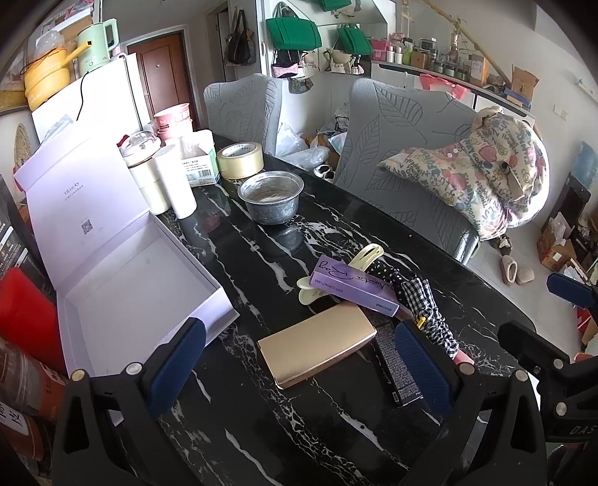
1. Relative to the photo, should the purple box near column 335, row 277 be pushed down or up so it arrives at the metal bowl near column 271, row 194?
up
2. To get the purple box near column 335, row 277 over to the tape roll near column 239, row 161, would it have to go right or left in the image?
left
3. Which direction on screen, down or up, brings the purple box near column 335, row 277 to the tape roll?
up
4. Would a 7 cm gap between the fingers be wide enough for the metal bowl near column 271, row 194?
Nope
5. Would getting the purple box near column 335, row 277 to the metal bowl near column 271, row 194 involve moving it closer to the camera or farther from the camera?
farther
